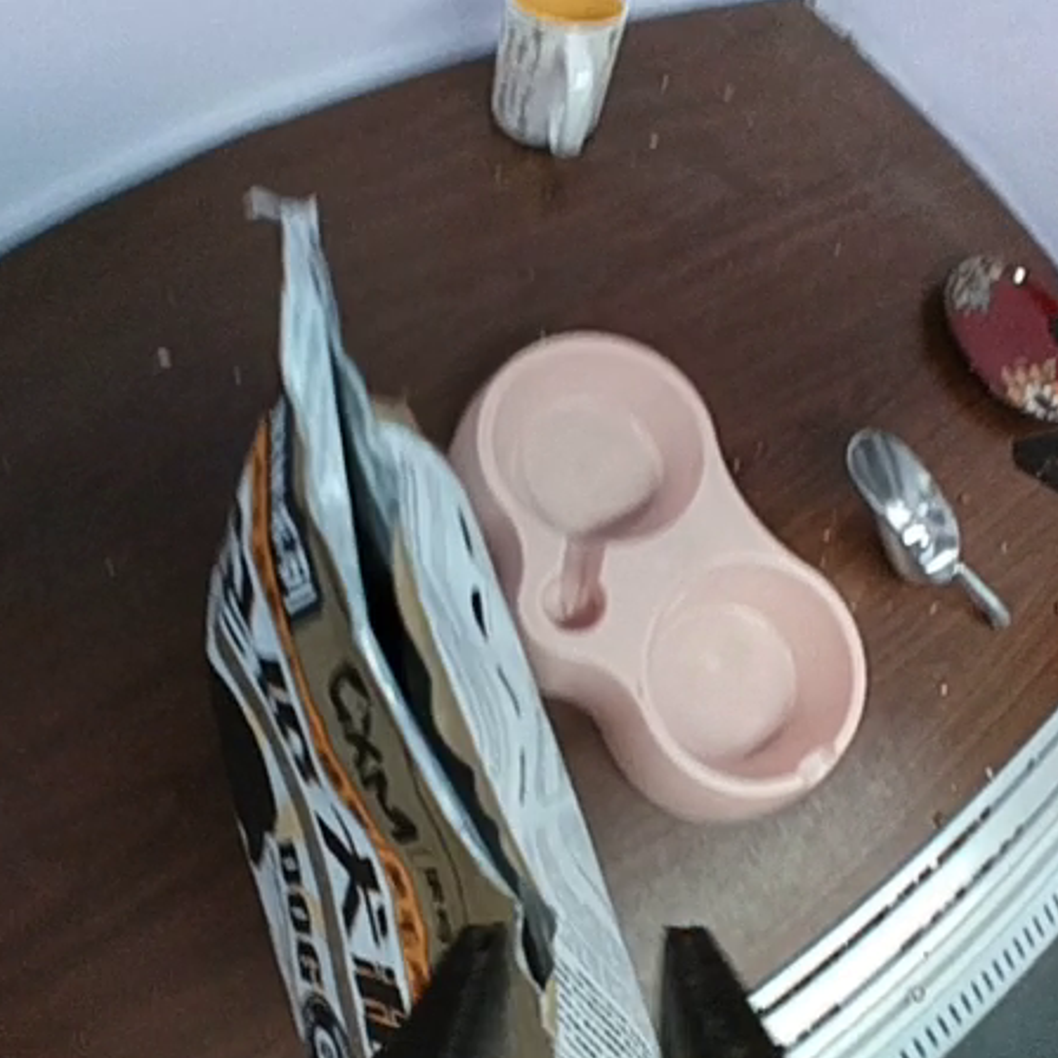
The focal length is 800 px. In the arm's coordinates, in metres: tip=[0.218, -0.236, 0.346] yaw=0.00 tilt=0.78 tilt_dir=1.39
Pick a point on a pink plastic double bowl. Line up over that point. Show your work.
Pink plastic double bowl: at (709, 650)
Going straight down, the gripper lands at: (471, 852)
Offset right in the image ~ 0.136 m
Offset up in the image ~ 0.118 m
Image right, in the arm's axes = (cos(yaw), sin(yaw)) = (cos(0.00), sin(0.00)) = (1.000, 0.000)
Image up, in the arm's axes = (-sin(yaw), cos(yaw)) = (0.000, 1.000)
Move = offset right * image right + offset up * image up = 0.136 * (1.000, 0.000) + 0.118 * (0.000, 1.000) = (0.136, 0.118) m
New position = tip + move = (0.218, -0.236) + (0.136, 0.118) = (0.354, -0.118) m
Distance to move = sqrt(0.136**2 + 0.118**2) = 0.180 m
Lined up before the move (within 0.02 m)? 0.180 >= 0.02, so no
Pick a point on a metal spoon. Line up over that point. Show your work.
Metal spoon: at (915, 516)
Going straight down, the gripper lands at: (471, 852)
Offset right in the image ~ 0.261 m
Offset up in the image ~ 0.196 m
Image right, in the arm's axes = (cos(yaw), sin(yaw)) = (cos(0.00), sin(0.00)) = (1.000, 0.000)
Image up, in the arm's axes = (-sin(yaw), cos(yaw)) = (0.000, 1.000)
Move = offset right * image right + offset up * image up = 0.261 * (1.000, 0.000) + 0.196 * (0.000, 1.000) = (0.261, 0.196) m
New position = tip + move = (0.218, -0.236) + (0.261, 0.196) = (0.479, -0.040) m
Distance to move = sqrt(0.261**2 + 0.196**2) = 0.326 m
Lined up before the move (within 0.02 m)? 0.326 >= 0.02, so no
